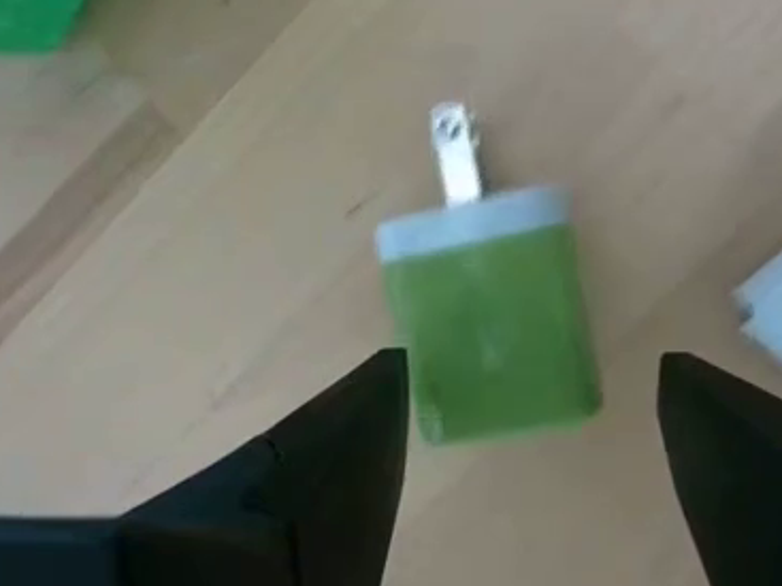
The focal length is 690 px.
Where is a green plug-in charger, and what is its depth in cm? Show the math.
Position in the image: (476, 256)
Opposite edges: (386, 284), (575, 251)
Span in the image = sqrt((575 - 386)**2 + (284 - 251)**2) = 192 px
Physical span ~ 3.2 cm
Distance from the camera = focal length * physical span / span in the image = 690 * 3.2 / 192 = 11.5 cm
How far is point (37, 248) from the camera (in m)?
0.162
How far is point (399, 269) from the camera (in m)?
0.117
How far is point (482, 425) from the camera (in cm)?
11.5
